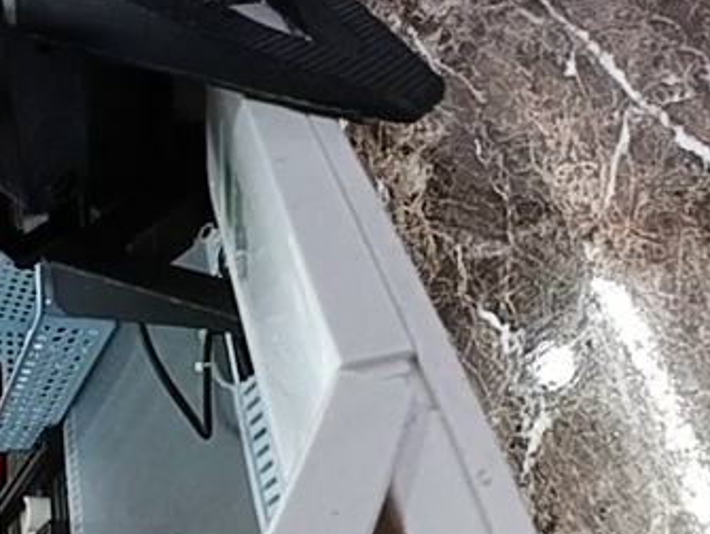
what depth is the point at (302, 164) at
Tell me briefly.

Looking through the camera, the point at (302, 164) is about 0.109m away.

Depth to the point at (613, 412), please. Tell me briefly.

Measured from the camera, the point at (613, 412) is 0.260m away.

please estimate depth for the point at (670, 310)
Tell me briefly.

In camera coordinates, the point at (670, 310) has a depth of 0.248m.

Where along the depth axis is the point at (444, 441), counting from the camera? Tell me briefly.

The point at (444, 441) appears at a camera distance of 0.078m.

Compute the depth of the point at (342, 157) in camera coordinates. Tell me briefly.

From where the picture was taken, the point at (342, 157) is about 0.111m away.

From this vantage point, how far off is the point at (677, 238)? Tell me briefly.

The depth of the point at (677, 238) is 0.250m.

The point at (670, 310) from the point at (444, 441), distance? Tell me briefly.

The direct distance between the point at (670, 310) and the point at (444, 441) works out to 0.199m.

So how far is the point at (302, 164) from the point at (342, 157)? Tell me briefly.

The point at (302, 164) and the point at (342, 157) sit about 0.007m from each other.

